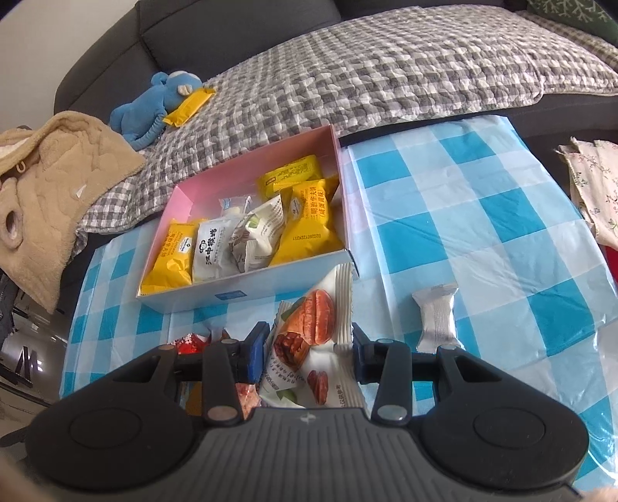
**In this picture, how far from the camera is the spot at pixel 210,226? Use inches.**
11.9 inches

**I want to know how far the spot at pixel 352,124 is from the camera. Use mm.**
337 millimetres

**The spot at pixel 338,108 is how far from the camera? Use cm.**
34.1 centimetres

